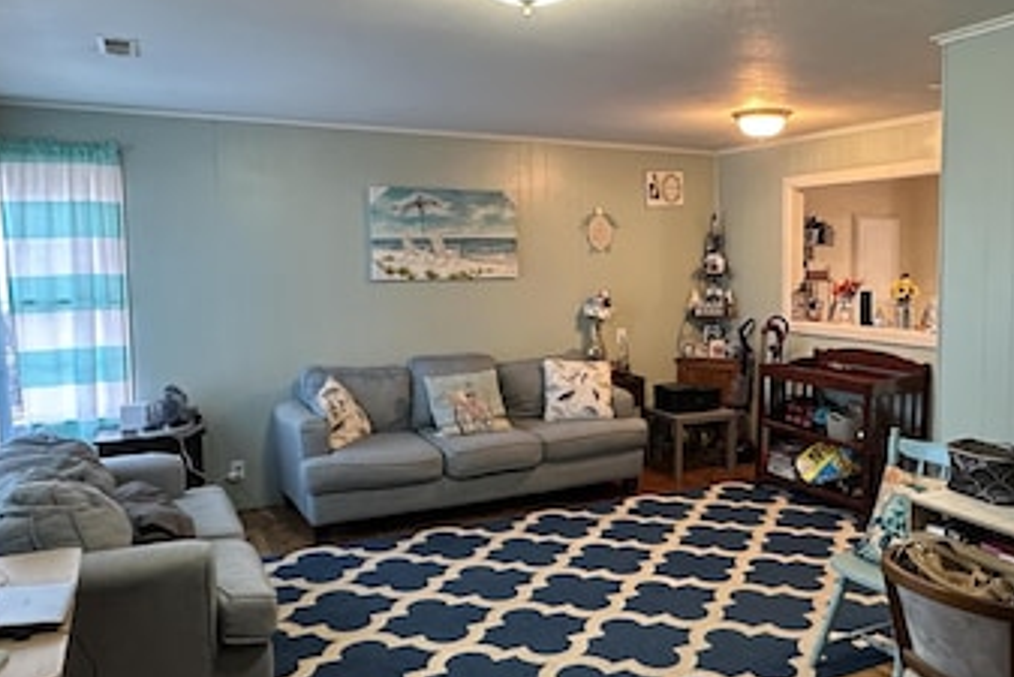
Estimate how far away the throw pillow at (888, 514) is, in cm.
319.1
